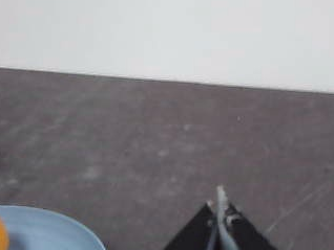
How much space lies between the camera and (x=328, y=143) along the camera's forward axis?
0.566m

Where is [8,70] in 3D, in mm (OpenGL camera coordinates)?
(-262, 92, -830)

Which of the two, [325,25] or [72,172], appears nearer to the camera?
[72,172]

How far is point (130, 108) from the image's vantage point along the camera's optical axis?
2.222ft

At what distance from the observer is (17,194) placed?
46.6cm

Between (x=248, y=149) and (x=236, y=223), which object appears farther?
(x=248, y=149)

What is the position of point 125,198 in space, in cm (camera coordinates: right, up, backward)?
(-3.9, -7.0, -45.9)

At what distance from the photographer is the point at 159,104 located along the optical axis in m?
0.692

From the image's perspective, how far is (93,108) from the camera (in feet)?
2.218

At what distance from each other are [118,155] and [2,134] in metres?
0.152

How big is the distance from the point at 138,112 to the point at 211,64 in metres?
0.176

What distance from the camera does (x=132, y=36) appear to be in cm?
77.5

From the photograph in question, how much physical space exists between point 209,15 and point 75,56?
9.36 inches

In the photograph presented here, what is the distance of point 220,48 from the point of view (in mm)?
753

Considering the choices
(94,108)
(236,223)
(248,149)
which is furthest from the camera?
(94,108)

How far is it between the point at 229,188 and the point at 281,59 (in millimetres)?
339

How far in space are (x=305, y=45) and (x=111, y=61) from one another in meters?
0.317

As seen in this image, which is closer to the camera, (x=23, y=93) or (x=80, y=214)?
(x=80, y=214)

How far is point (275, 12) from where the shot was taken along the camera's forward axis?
0.711 metres

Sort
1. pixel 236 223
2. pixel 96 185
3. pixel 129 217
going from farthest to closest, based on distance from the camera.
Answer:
pixel 96 185 → pixel 129 217 → pixel 236 223

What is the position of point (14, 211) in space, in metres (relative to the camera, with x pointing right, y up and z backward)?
(-0.122, -0.070, -0.400)

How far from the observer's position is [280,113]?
65.9cm

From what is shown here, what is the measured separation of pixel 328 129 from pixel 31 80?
1.533ft
